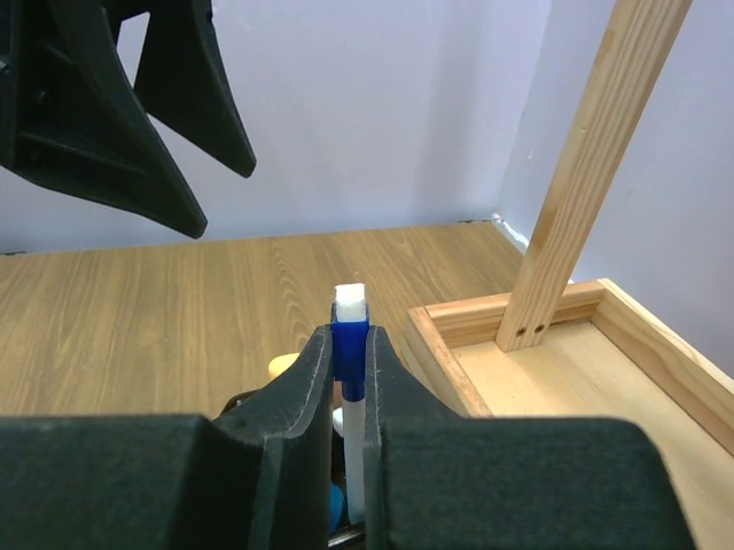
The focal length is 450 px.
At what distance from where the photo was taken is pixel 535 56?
1.953 ft

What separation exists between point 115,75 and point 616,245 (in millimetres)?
513

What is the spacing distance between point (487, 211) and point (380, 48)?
314 millimetres

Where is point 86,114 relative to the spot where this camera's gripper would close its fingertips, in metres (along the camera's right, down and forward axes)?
(-0.108, -0.085, 0.030)

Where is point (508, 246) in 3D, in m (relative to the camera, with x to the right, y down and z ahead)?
(0.190, -0.042, 0.618)

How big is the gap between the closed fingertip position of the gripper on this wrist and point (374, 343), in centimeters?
2.6

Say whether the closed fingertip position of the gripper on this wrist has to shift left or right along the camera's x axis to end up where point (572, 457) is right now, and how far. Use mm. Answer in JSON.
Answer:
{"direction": "right", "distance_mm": 21}

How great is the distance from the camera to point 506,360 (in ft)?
1.424

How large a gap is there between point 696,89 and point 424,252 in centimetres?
32.2

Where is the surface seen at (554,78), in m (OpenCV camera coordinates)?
(0.237, -0.256, 0.573)

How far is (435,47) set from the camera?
0.549 metres

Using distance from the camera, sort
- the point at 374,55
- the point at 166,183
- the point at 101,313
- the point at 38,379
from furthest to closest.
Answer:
1. the point at 374,55
2. the point at 101,313
3. the point at 38,379
4. the point at 166,183

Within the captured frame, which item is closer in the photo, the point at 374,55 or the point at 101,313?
the point at 101,313

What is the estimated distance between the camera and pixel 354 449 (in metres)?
0.158

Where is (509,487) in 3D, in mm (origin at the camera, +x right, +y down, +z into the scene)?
(10, 15, 31)

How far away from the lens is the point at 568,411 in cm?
39.0

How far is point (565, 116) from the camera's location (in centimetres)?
56.3

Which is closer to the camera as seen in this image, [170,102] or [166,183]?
[166,183]

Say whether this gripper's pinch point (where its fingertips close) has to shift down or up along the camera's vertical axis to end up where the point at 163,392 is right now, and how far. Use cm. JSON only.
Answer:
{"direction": "down", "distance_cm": 7.6}

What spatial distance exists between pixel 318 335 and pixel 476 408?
22.7 cm

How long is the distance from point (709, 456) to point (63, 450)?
1.541 feet

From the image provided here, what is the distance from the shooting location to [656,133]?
0.450 m

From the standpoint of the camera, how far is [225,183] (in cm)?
57.4

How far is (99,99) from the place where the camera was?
0.548ft

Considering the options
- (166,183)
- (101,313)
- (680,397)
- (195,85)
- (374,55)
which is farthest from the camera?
(374,55)

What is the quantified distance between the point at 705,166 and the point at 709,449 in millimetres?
249

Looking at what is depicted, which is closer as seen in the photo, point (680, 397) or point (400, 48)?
point (680, 397)
